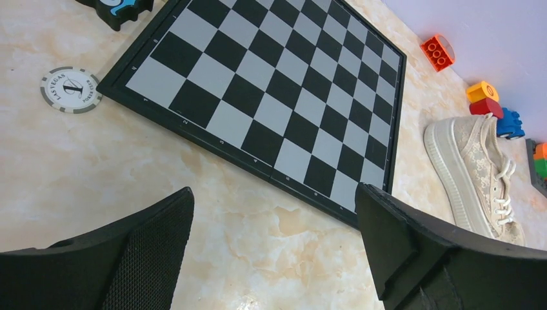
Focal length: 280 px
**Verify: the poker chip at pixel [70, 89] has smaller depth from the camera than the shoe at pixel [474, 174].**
yep

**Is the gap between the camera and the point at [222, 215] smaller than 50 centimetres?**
yep

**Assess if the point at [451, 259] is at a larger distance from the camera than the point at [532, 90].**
nope

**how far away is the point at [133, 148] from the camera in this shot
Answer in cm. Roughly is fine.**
23

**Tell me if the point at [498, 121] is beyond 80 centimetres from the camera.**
nope

